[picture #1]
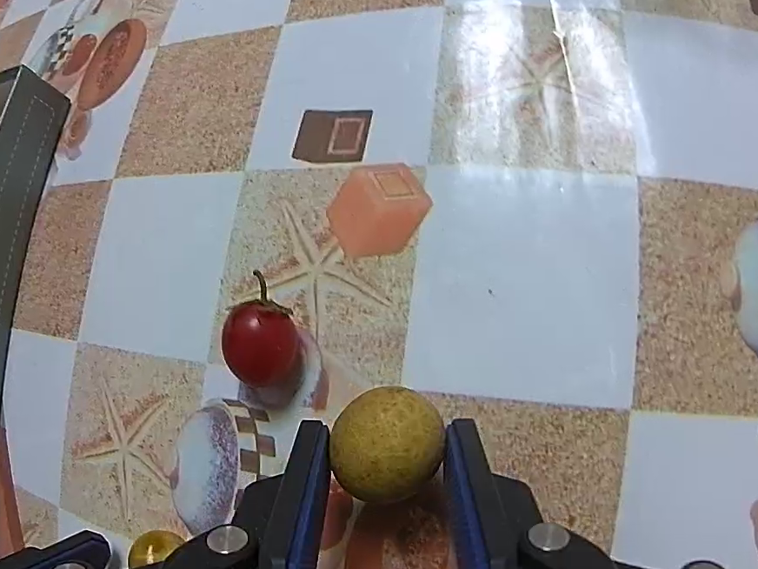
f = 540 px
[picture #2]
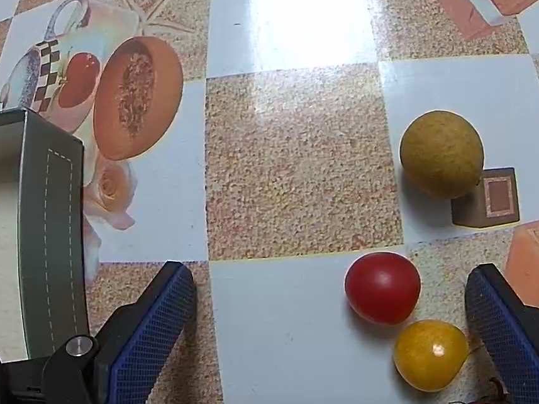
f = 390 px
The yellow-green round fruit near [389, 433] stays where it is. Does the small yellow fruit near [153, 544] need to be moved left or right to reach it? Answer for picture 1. Right.
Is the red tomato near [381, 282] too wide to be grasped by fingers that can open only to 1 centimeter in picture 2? Yes.
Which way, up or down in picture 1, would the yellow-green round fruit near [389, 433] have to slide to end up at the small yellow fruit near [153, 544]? Down.
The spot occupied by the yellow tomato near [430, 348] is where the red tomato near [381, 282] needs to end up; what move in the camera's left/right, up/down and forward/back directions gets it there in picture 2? 1.4 centimeters right, 1.8 centimeters down, 0.6 centimeters back.
